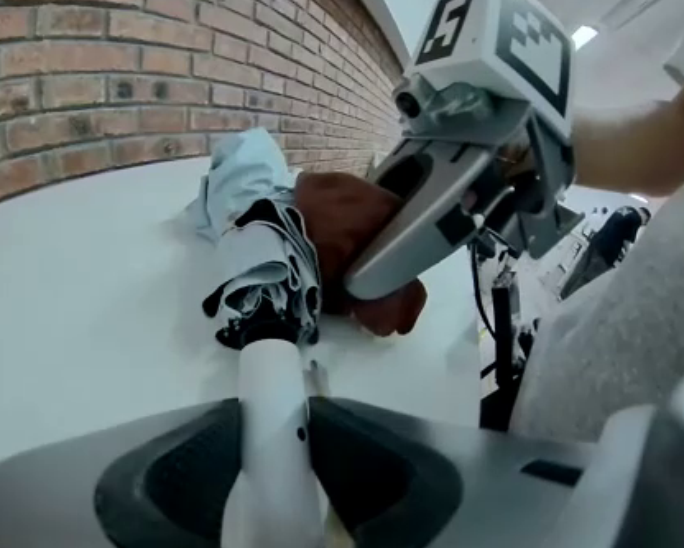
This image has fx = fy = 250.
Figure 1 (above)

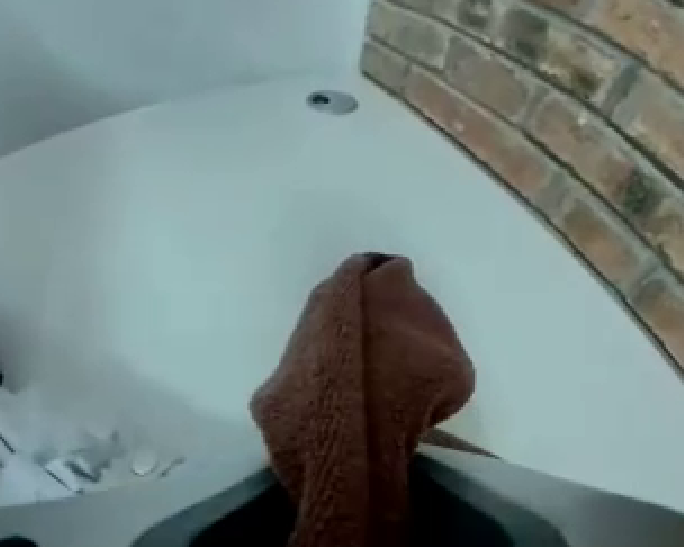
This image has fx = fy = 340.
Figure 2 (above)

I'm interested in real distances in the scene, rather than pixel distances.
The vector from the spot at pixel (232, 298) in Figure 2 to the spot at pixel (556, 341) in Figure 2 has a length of 0.26 metres.
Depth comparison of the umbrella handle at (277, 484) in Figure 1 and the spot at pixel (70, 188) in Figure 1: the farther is the spot at pixel (70, 188) in Figure 1.
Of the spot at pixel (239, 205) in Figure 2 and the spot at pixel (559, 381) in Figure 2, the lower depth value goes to the spot at pixel (559, 381) in Figure 2.
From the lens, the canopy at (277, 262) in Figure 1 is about 0.12 metres away.
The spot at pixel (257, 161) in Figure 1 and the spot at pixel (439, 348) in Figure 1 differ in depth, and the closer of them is the spot at pixel (257, 161) in Figure 1.
